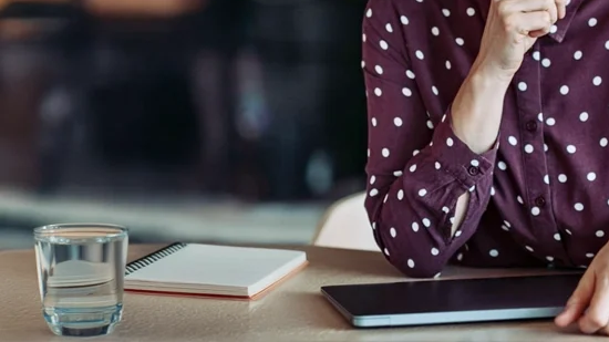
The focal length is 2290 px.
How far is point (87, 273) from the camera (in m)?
1.946
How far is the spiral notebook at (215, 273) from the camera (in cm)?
210.8
